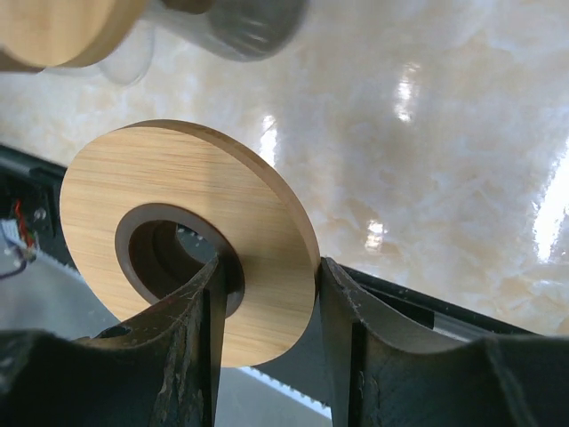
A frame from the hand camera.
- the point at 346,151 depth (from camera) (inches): 9.1
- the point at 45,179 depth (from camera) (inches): 16.2
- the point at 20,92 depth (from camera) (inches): 15.4
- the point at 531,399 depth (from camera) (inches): 1.2
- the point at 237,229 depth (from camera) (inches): 5.1
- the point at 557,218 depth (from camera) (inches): 7.3
